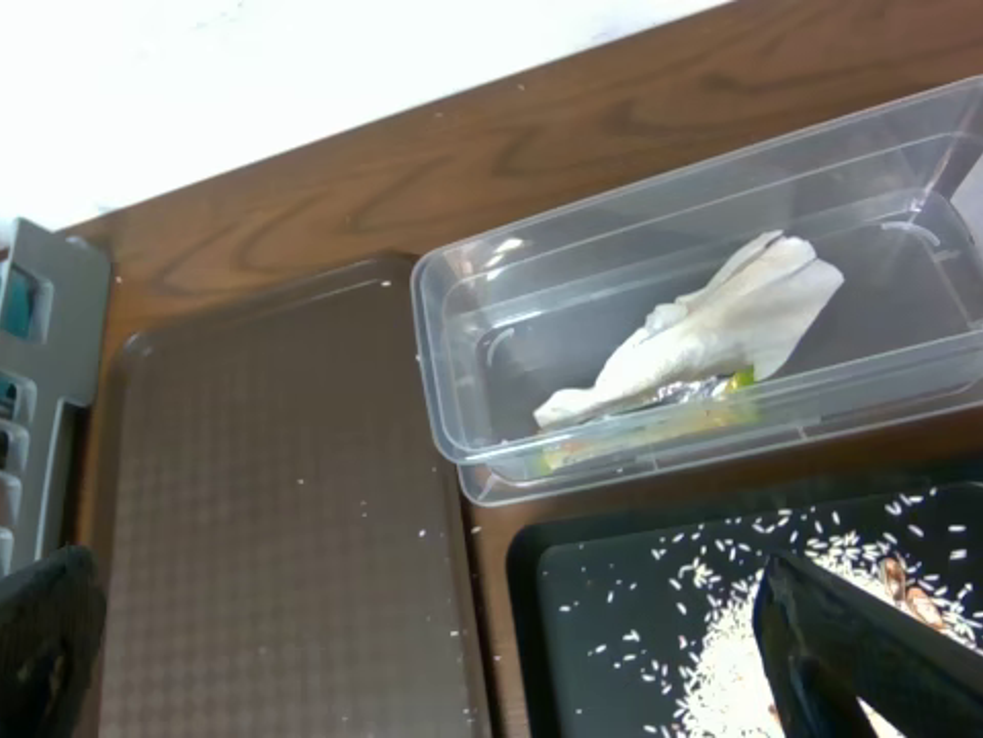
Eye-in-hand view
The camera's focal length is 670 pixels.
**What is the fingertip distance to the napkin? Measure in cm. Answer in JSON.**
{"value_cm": 34.1}

